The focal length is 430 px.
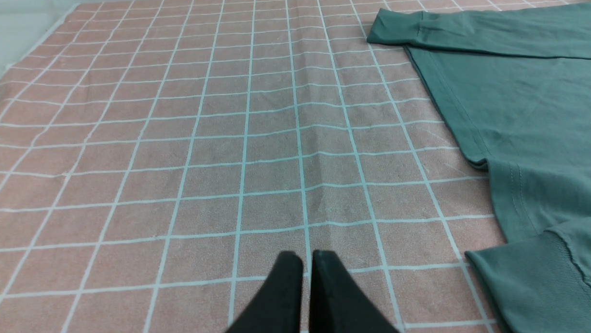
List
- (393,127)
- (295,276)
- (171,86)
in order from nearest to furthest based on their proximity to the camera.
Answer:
1. (295,276)
2. (393,127)
3. (171,86)

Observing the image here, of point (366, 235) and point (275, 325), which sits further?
point (366, 235)

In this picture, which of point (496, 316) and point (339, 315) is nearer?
point (339, 315)

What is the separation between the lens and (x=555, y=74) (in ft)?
1.490

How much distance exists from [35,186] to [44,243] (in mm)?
70

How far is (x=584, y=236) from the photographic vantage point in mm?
272

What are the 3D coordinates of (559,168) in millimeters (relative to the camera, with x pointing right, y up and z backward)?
(204, -2, -338)

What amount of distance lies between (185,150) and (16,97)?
8.86 inches

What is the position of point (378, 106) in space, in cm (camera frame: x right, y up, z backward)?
(8.2, 5.9, -43.1)

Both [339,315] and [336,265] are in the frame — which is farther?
[336,265]

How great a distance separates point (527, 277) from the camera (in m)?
0.253

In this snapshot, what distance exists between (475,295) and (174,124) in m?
0.302

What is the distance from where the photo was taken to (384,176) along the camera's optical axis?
1.147ft

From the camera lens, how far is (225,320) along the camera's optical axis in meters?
0.256

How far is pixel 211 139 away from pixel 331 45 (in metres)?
0.227

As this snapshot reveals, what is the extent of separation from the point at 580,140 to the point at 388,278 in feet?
0.741

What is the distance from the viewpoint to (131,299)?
0.271m

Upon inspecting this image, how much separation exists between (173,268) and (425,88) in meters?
0.310

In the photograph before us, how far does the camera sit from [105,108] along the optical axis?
45.2cm

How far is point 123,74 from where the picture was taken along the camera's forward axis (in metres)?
0.509

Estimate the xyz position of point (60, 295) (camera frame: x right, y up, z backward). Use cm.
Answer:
(-14.8, -8.1, -27.5)

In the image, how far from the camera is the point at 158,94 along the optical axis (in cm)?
47.0

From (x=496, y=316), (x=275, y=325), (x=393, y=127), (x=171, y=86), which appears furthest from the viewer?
(x=171, y=86)
